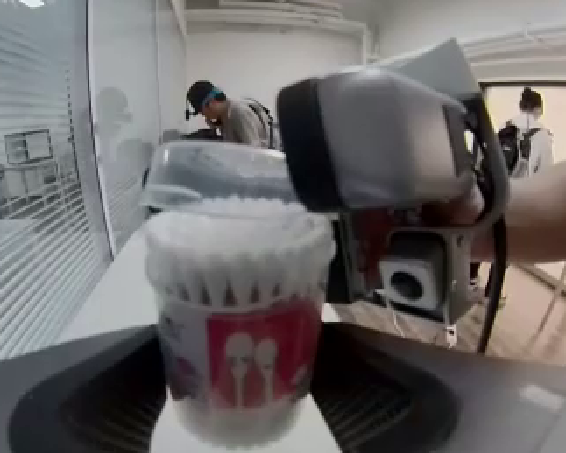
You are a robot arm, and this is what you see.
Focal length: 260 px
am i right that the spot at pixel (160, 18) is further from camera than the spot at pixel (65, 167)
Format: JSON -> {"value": true}
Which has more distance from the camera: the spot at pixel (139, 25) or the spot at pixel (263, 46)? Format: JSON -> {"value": "spot at pixel (263, 46)"}
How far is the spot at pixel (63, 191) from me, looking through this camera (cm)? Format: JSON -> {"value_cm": 49.5}
